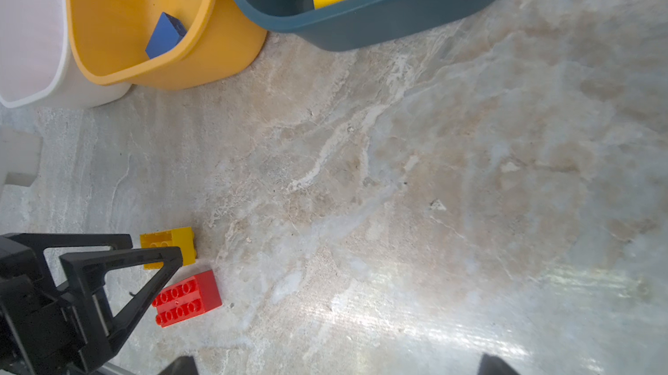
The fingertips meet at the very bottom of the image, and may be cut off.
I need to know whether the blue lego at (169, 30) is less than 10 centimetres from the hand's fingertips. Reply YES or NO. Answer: NO
